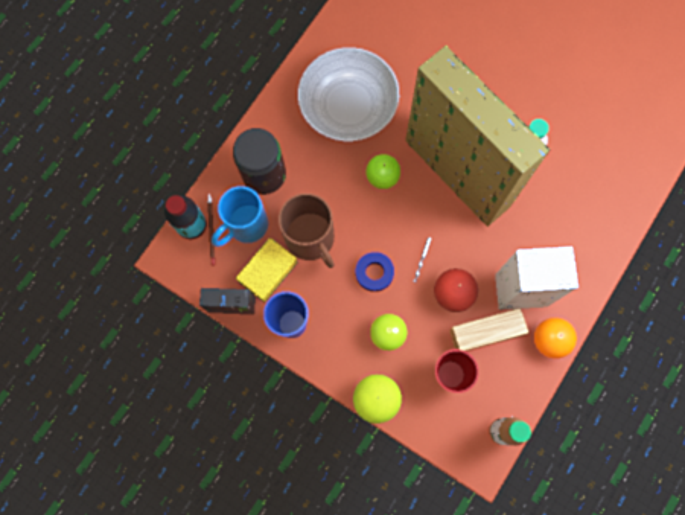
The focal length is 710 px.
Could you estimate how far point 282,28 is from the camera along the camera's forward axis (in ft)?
7.386

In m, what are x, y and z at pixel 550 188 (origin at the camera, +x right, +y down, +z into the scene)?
(0.367, -0.122, 1.260)

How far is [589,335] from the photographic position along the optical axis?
6.587ft

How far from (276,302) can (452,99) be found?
1.351 ft

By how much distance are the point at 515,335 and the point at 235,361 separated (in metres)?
1.043

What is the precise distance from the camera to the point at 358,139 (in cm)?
124.1

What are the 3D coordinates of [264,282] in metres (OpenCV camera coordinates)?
(-0.132, 0.042, 1.195)

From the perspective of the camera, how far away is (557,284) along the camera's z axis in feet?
3.435

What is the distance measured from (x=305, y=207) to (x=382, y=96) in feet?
0.849

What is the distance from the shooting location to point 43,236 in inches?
82.80

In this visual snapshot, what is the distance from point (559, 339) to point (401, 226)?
1.065 feet

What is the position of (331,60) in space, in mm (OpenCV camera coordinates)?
(-21, -357, 1292)

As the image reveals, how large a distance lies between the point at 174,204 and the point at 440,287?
45.0 cm

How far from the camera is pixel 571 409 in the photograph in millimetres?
1962

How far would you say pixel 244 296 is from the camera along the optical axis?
1.147m

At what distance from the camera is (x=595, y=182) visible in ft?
4.139

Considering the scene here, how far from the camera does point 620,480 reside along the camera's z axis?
1.916 m
